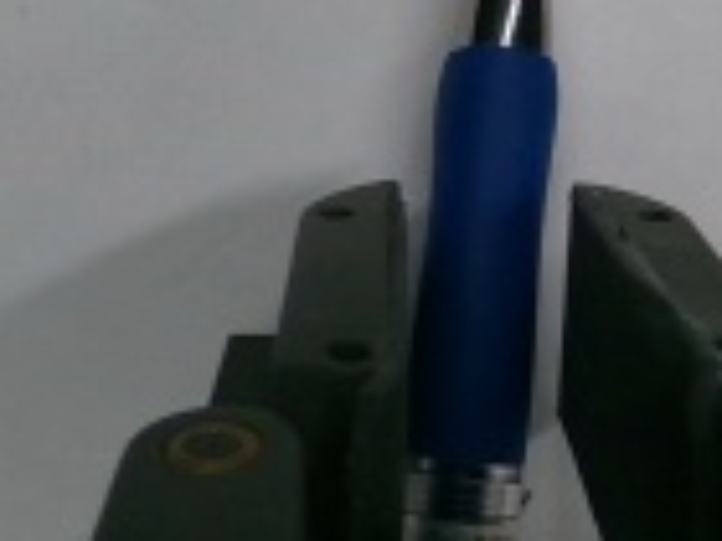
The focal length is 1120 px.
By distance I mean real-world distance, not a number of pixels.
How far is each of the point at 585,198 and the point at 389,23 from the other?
0.032 meters

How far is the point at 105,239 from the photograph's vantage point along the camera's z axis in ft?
0.360

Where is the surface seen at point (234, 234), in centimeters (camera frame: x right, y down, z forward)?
(-1.2, -0.4, 11.1)

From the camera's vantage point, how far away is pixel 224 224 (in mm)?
111

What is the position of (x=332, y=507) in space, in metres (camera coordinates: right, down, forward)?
(-0.002, 0.015, 0.071)

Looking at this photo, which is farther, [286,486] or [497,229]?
[497,229]

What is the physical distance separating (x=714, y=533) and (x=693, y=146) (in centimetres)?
5.6

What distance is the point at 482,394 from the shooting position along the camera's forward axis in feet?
0.304

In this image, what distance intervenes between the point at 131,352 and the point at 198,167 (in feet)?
0.063

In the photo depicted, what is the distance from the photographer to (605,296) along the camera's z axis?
0.289 feet

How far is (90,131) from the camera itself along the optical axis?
110mm

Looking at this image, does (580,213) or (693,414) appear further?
(580,213)

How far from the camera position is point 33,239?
0.357 feet

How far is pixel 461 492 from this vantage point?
0.092m

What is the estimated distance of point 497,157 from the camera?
0.309 feet

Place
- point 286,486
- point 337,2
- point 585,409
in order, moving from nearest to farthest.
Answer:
point 286,486, point 585,409, point 337,2

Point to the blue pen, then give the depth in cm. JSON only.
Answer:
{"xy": [482, 270], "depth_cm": 9.3}

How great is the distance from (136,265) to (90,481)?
0.070ft
